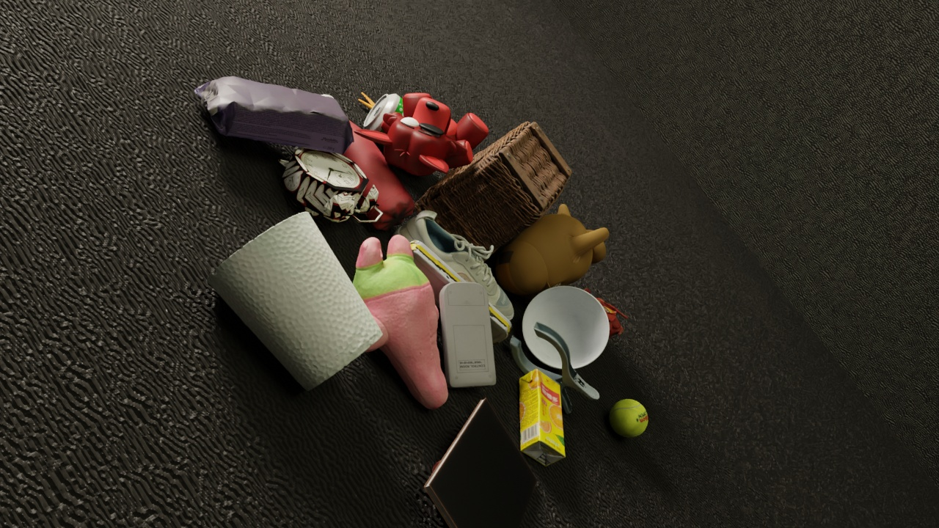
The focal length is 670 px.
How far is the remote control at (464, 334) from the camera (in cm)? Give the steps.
Edge pixels: (462, 282), (471, 387)
Actual size parallel to the image plane ≈ 15.1 cm
Size in pixels = √((471 − 462)² + (387 − 282)²) = 105 px
Depth = focal length × actual size ÷ size in pixels = 670 × 15.1 ÷ 105 = 96.4 cm
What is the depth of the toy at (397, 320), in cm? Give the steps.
Edge pixels: (392, 236), (432, 409)
Actual size parallel to the image plane ≈ 23.3 cm
Size in pixels = √((432 − 392)² + (409 − 236)²) = 178 px
Depth = focal length × actual size ÷ size in pixels = 670 × 23.3 ÷ 178 = 87.7 cm
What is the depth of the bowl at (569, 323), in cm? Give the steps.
Edge pixels: (522, 327), (609, 327)
Actual size parallel to the image plane ≈ 15.0 cm
Size in pixels = 609 − 522 = 87 px
Depth = focal length × actual size ÷ size in pixels = 670 × 15.0 ÷ 87 = 115.5 cm
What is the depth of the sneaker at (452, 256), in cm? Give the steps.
Edge pixels: (400, 225), (514, 312)
Actual size parallel to the image plane ≈ 22.6 cm
Size in pixels = √((514 − 400)² + (312 − 225)²) = 143 px
Depth = focal length × actual size ÷ size in pixels = 670 × 22.6 ÷ 143 = 105.9 cm
